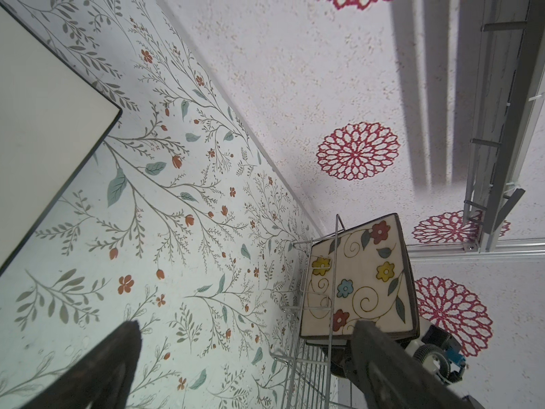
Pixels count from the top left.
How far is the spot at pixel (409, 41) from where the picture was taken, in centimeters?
It's 36.6 cm away.
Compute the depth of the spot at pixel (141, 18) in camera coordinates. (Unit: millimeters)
Depth: 276 mm.
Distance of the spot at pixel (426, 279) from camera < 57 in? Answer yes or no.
yes
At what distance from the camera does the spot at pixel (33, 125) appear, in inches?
Around 6.5 in.
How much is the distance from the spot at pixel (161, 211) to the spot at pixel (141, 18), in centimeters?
Approximately 23.5 cm.
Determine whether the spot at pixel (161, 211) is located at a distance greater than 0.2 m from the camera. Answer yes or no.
yes
